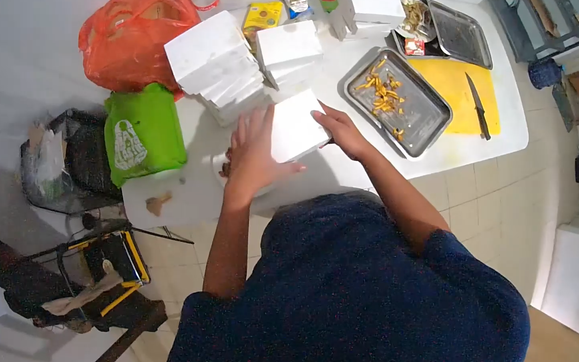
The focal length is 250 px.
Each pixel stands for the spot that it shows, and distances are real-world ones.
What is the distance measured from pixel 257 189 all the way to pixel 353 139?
0.714 ft

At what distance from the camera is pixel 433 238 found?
34.3 centimetres

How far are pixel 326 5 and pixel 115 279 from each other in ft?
5.548

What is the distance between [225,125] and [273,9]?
1.496 ft

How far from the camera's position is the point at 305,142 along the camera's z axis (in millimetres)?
499

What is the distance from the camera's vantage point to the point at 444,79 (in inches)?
29.66

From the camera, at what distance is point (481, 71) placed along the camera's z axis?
2.420ft

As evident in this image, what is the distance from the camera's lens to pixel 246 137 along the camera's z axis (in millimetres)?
485

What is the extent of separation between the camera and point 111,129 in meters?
0.629

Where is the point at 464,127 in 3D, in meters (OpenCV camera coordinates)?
(0.675, -0.203, 0.754)

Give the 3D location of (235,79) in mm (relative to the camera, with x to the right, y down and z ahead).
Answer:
(-142, -264, 590)

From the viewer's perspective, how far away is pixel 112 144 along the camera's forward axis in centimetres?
63.4

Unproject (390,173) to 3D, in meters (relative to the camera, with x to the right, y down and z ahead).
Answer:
(0.198, -0.014, 0.455)

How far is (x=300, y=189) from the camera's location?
74.7 cm

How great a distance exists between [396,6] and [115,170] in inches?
39.51

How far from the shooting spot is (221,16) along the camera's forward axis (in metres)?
0.437
